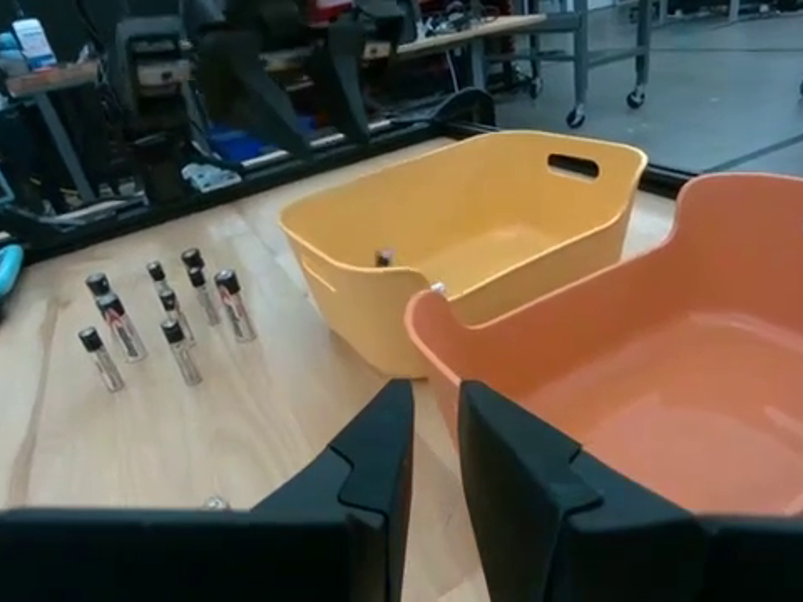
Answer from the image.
The orange bin @ (715, 360) closer than 380 millimetres to the fingertips? Return a boolean.

True

Check which is nearer my gripper tips — the yellow bin @ (496, 224) or the battery @ (228, 286).

The battery

